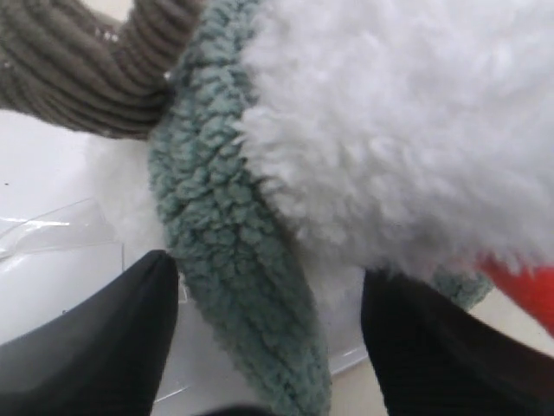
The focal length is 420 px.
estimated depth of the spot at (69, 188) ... 0.217 meters
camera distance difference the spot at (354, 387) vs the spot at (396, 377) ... 0.112 meters
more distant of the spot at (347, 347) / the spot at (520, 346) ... the spot at (347, 347)
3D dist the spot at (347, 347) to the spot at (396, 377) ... 0.125 meters
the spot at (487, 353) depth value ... 0.070 meters
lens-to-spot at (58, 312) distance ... 0.191 meters
